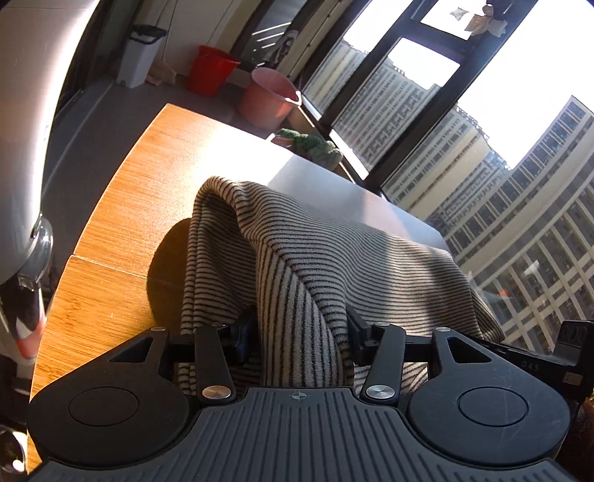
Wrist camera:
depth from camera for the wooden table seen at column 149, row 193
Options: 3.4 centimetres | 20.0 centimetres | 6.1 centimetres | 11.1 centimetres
20.0 centimetres
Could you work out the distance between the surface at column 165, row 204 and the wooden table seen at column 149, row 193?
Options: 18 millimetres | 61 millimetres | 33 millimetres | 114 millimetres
18 millimetres
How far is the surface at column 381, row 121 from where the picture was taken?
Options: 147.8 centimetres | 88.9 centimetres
147.8 centimetres
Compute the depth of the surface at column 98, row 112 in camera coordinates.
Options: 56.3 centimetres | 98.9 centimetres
98.9 centimetres
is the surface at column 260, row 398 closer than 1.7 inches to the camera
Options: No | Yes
No
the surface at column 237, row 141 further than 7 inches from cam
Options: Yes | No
Yes
